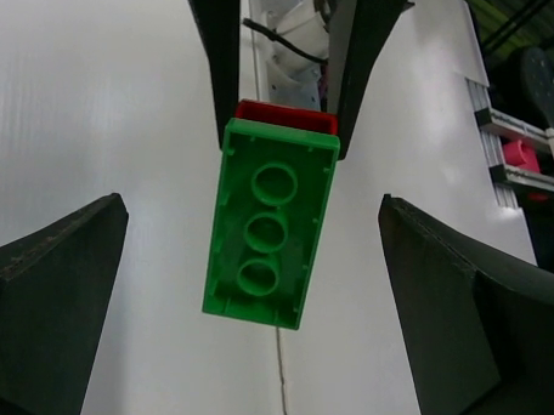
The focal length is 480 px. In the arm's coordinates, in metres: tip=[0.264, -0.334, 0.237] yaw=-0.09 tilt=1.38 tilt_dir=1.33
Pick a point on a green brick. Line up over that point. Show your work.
Green brick: pixel (276, 168)
Where the gripper would land: (250, 209)
Gap right in the image ≈ -0.004 m
Gap up in the image ≈ 0.006 m
Image right, in the arm's axes = (cos(yaw), sin(yaw)) = (cos(-0.09), sin(-0.09)) = (0.996, -0.090)
Image up, in the arm's axes = (-sin(yaw), cos(yaw)) = (0.090, 0.996)
Move = gap right · image right + gap up · image up = -0.004 · (0.996, -0.090) + 0.006 · (0.090, 0.996) = (-0.003, 0.006) m
Goal = tip + move = (0.264, -0.334) + (-0.003, 0.006) = (0.261, -0.328) m
Length of the move = √((-0.003)² + 0.006²) = 0.007 m
Already lined up (within 0.02 m)? 0.007 < 0.02, so yes
